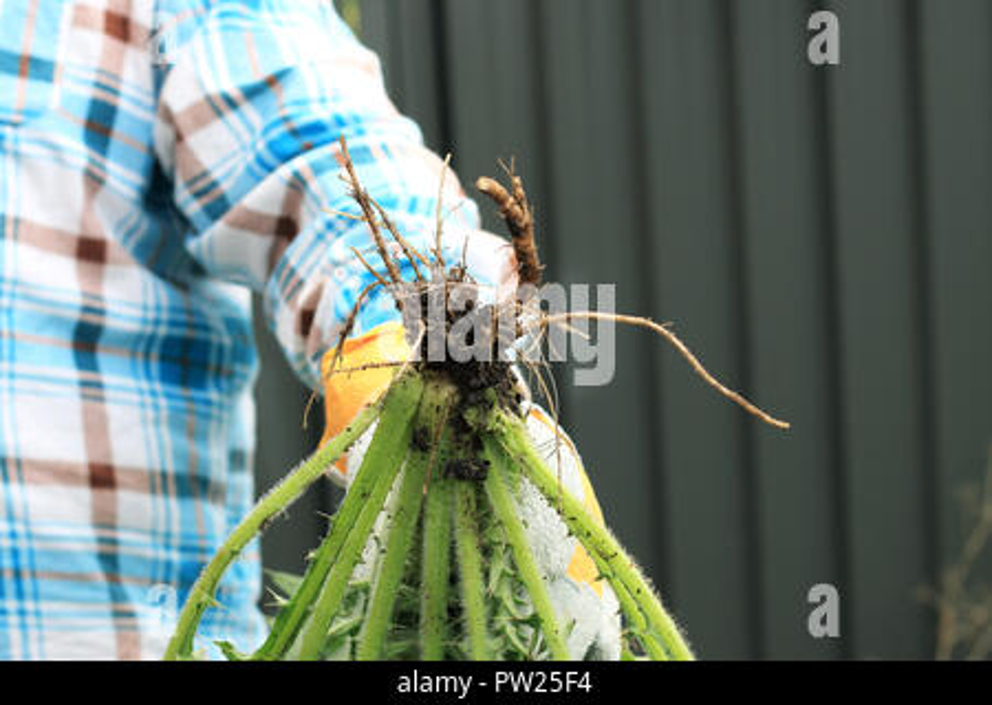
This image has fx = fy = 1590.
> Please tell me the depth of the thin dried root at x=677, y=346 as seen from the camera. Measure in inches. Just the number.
32.2
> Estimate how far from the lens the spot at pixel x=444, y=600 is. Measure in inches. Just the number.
29.1
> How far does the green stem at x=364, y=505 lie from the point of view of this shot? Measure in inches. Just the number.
29.0
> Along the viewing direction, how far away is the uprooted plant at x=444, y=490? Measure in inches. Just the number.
29.3
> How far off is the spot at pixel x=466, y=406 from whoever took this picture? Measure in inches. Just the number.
29.7
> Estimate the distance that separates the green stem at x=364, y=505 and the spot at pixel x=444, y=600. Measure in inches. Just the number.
2.3
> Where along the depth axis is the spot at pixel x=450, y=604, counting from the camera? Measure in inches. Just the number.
29.5
